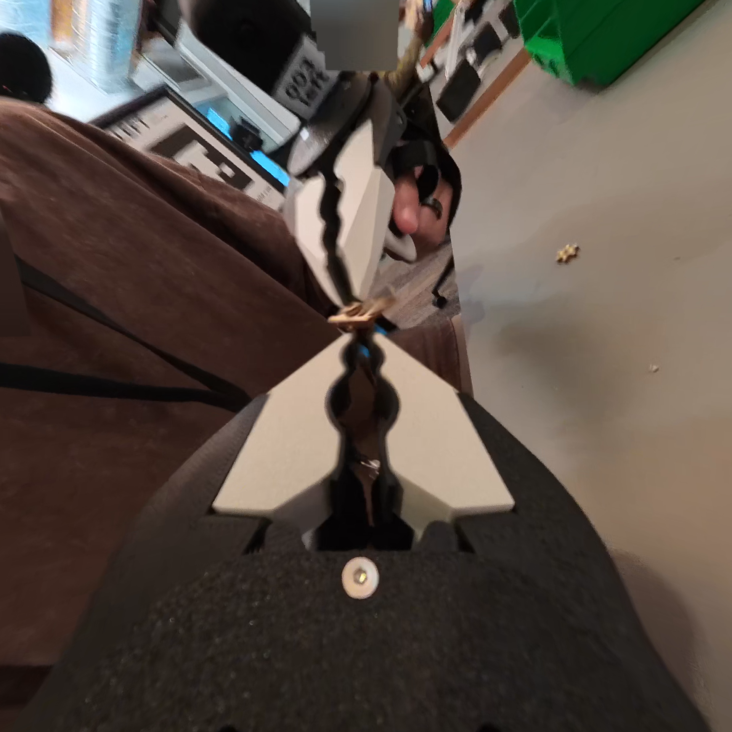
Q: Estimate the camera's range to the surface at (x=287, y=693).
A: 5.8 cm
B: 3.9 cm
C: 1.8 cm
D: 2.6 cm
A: B: 3.9 cm
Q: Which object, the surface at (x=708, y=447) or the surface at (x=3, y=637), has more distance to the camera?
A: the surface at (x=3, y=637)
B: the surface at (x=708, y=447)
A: A: the surface at (x=3, y=637)
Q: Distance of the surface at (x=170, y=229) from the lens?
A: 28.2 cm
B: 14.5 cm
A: A: 28.2 cm
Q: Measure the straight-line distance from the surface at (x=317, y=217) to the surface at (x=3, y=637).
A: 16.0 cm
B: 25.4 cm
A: B: 25.4 cm
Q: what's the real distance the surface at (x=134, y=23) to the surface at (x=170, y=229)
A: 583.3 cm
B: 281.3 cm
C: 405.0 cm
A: C: 405.0 cm
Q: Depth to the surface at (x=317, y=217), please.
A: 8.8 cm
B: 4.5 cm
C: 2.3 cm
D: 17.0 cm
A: D: 17.0 cm
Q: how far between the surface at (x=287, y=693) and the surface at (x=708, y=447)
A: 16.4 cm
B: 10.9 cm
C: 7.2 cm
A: A: 16.4 cm
